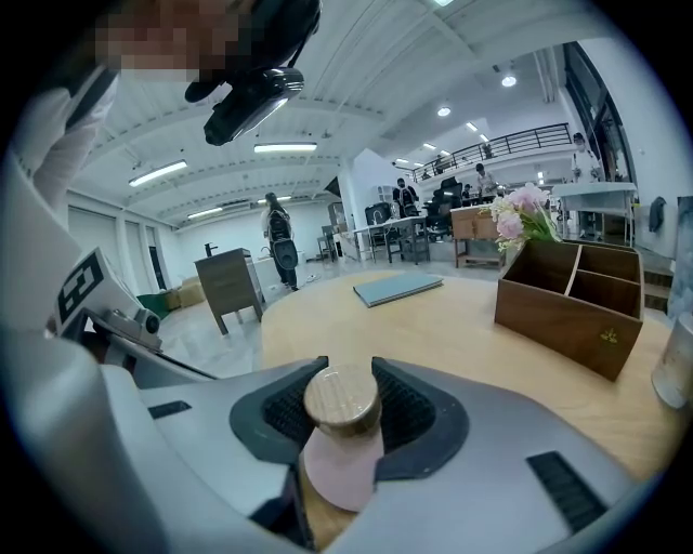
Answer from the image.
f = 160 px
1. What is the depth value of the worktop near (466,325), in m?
0.22
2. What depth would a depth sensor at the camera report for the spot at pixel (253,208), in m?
4.78
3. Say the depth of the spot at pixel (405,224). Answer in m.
2.53
